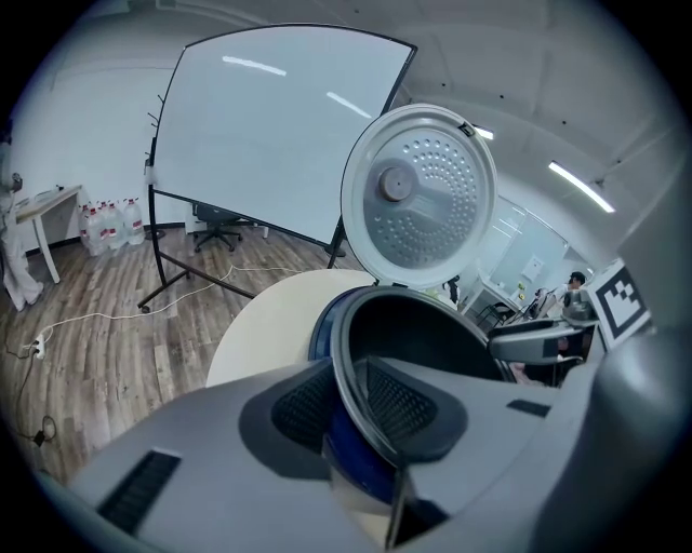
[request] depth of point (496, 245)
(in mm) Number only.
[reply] 2594
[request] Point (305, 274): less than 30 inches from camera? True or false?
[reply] true
